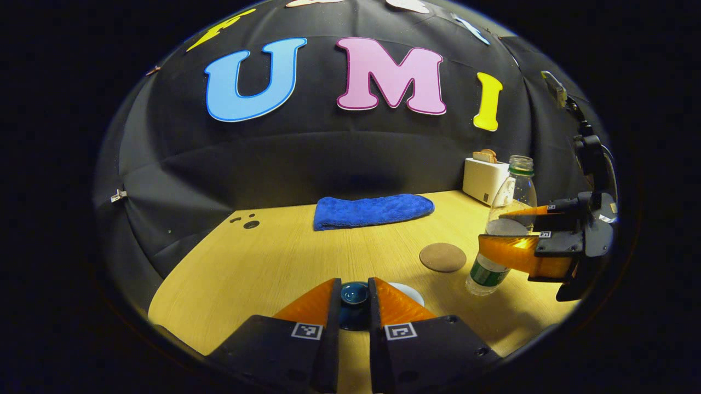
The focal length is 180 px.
Looking through the camera, the towel at <373, 211> is about 19.5 inches away.
In the real scene, the coaster at <442, 256> and the worktop at <263, 262> are separated by 14.0 inches, point to point.
Seen from the camera, the coaster at <442, 256> lies at a depth of 11.3 inches.
From the viewpoint of this photo, the worktop at <263, 262> is 12.2 inches away.
The distance of the towel at <373, 211> from the lid at <353, 296> is about 15.3 inches.
The spot at <409, 171> lies at a distance from the spot at <335, 293> of about 20.5 inches.
The estimated distance from the spot at <435, 136> to the spot at <309, 85> is 16.5 inches.
